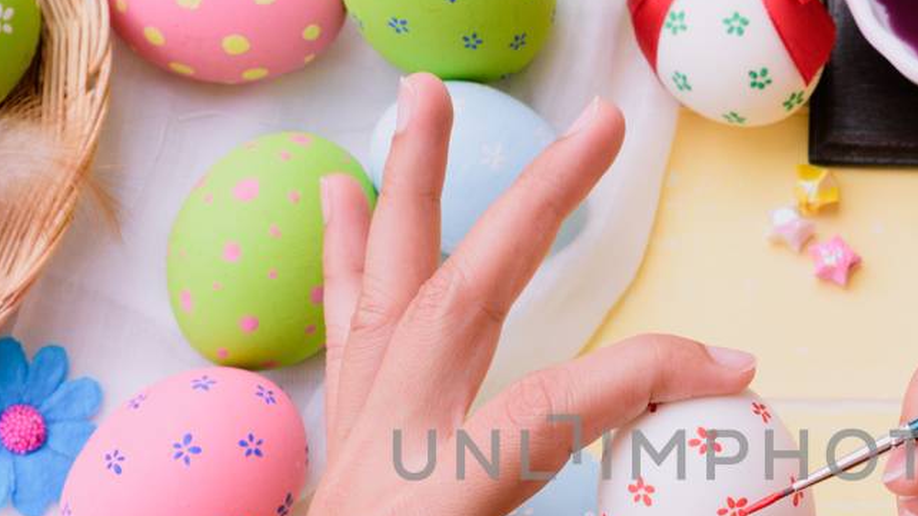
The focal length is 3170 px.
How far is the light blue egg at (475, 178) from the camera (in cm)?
72.0
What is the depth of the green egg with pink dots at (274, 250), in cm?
71.7
